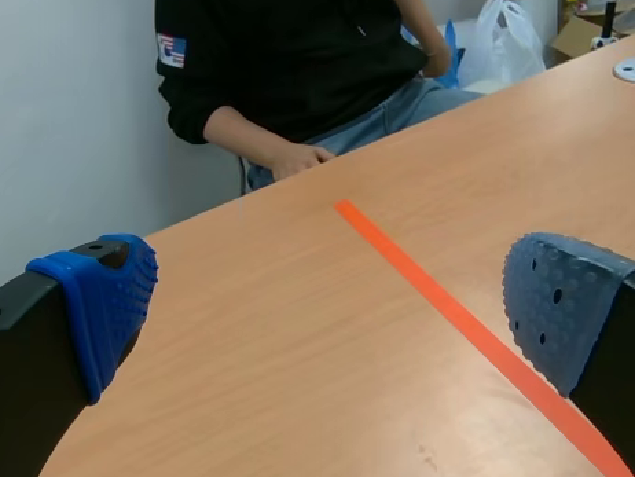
> How much distance lies between point 496,79 and point 297,176, point to point? (in centimetres)
148.8 centimetres
> What's the z-distance of point 511,132 from the camera? (in centimetres)
67.1 centimetres
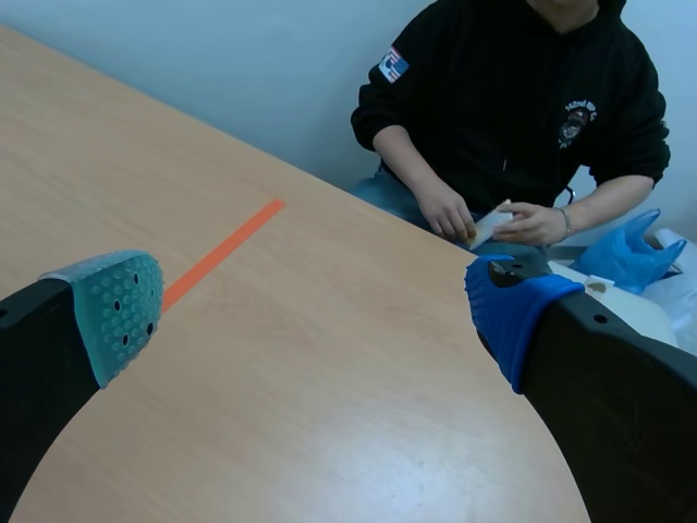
> How much distance lies between point 335,76 and point 562,462, point to point? (in centimetres)
93.2 centimetres
> What's the z-distance of point 444,503 from the camera? (in centimetres)
38.3 centimetres
